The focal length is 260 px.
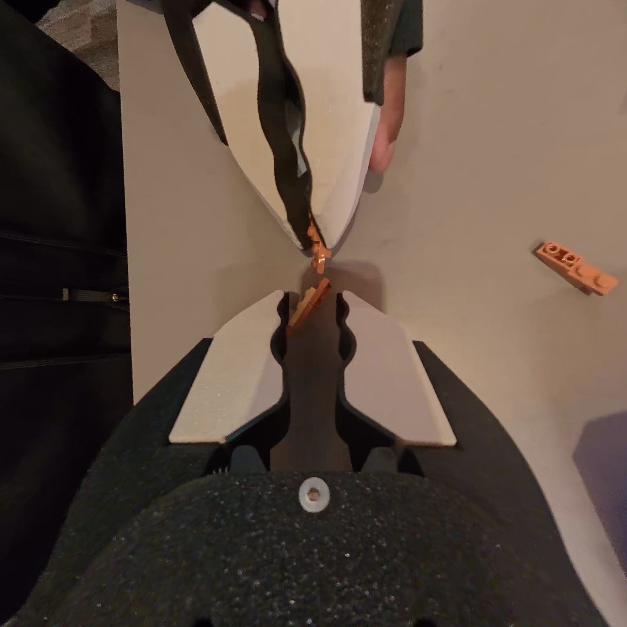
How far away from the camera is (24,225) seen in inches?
6.00

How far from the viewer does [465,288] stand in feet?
0.458

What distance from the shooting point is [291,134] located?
0.137 meters

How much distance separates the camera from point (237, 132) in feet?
0.364

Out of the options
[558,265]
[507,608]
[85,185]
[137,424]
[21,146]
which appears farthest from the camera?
[85,185]

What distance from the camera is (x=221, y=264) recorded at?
0.174m

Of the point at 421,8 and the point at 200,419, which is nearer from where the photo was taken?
the point at 200,419

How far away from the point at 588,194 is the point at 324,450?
190 mm

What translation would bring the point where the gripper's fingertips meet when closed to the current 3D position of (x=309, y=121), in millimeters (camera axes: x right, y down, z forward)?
(-1, -59, -50)

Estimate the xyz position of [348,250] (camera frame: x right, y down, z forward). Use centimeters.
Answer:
(2.1, -3.7, 15.6)

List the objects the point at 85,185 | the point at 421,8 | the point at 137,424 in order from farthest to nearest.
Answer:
the point at 85,185 > the point at 421,8 > the point at 137,424

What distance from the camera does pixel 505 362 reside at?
0.435 ft

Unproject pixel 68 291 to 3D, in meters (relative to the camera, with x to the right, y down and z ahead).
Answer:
(-0.156, -0.014, 0.168)

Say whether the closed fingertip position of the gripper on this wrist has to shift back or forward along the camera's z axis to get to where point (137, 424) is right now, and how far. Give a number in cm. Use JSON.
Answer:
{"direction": "back", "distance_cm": 7.9}

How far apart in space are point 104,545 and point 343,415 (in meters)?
0.054

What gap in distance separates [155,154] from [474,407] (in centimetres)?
24.6

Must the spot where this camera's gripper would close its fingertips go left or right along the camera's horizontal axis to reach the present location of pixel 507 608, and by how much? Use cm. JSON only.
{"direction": "right", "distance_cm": 2.8}

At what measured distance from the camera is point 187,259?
0.591 ft

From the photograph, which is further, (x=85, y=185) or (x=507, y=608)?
(x=85, y=185)

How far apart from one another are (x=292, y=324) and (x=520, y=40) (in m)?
0.199

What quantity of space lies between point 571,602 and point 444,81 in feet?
0.698

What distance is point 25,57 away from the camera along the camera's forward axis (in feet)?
0.547

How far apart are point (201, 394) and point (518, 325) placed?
148 mm

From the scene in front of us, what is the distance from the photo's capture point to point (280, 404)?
0.233 ft

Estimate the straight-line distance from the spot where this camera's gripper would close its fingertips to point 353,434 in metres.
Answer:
0.084

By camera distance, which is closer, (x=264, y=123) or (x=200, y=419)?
(x=200, y=419)

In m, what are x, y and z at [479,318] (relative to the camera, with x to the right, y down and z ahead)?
(0.086, 0.002, 0.137)
